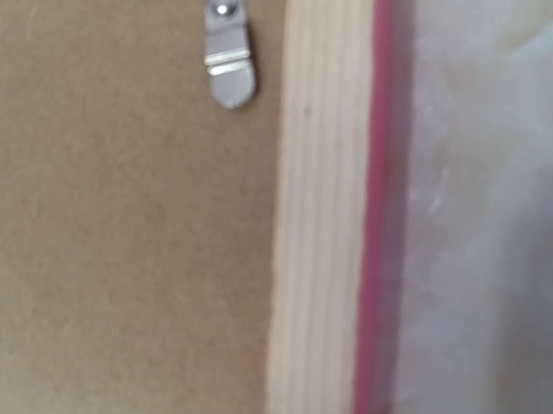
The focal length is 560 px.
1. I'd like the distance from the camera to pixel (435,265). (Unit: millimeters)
It's about 93 mm away.
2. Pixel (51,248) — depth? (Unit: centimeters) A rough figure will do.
Maybe 11 cm.
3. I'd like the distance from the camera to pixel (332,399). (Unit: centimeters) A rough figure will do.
Approximately 9 cm.
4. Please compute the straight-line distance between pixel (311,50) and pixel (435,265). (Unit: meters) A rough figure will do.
Looks like 0.04 m.
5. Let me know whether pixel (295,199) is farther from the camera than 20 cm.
no
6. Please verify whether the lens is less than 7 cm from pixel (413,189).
no
